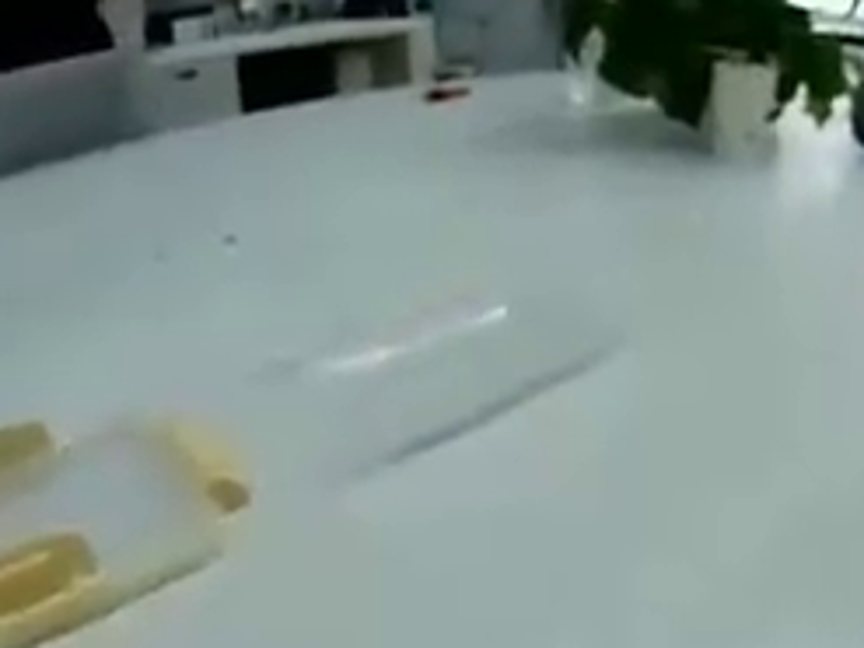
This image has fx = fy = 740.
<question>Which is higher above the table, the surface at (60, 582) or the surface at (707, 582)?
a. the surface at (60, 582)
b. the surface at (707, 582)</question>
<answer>a.</answer>
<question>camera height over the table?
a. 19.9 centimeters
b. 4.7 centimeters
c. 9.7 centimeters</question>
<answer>a.</answer>
